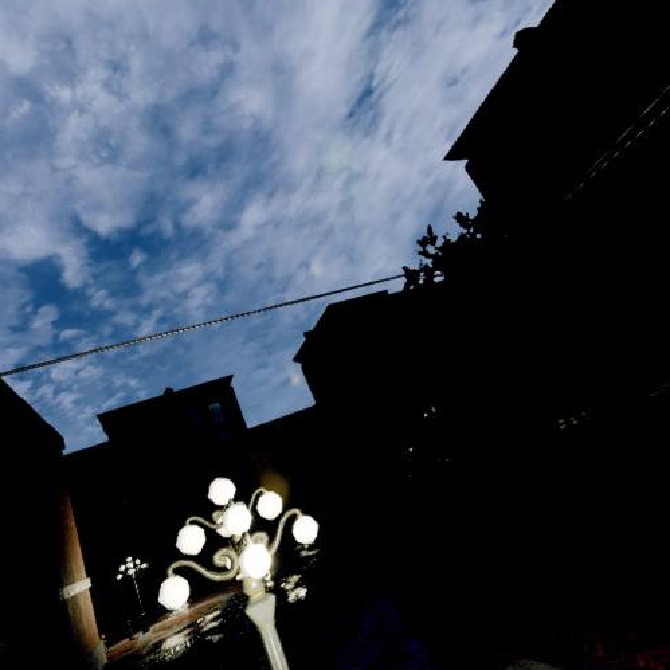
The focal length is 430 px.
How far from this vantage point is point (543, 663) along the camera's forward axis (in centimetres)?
633

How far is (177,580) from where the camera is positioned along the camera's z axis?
357cm

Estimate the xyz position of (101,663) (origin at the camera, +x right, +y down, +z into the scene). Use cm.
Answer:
(-986, 1381, 1739)

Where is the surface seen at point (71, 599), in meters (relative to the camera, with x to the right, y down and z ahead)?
(-10.28, 10.30, 16.02)

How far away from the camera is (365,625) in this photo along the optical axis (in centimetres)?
1057

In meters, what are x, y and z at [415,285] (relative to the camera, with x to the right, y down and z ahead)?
(3.10, -1.95, 17.35)

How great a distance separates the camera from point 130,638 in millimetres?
20783

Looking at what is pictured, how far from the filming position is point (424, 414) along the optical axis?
2654cm

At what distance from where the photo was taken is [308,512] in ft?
119

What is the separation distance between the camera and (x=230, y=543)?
174 inches

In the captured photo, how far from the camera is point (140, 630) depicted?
23627 millimetres

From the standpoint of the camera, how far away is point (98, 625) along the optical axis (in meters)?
27.5
